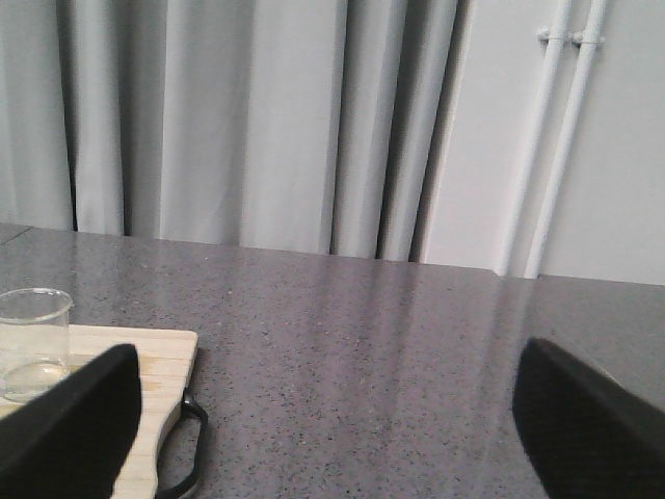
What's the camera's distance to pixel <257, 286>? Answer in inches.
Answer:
approx. 24.3 in
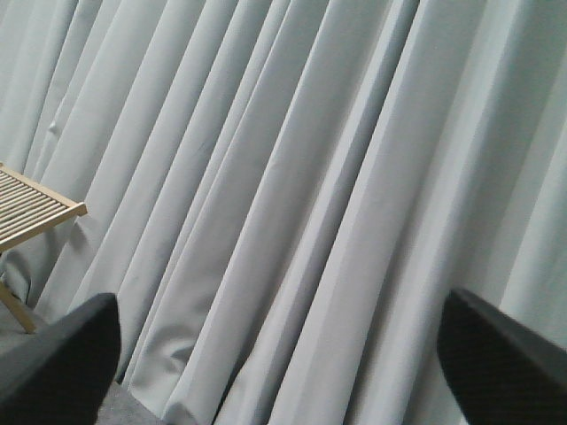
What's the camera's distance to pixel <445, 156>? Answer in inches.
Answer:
approx. 24.2 in
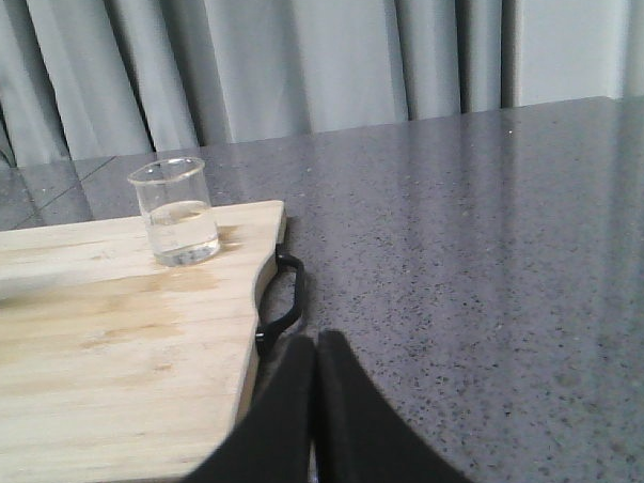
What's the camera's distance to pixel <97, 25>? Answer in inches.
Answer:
approx. 26.8 in
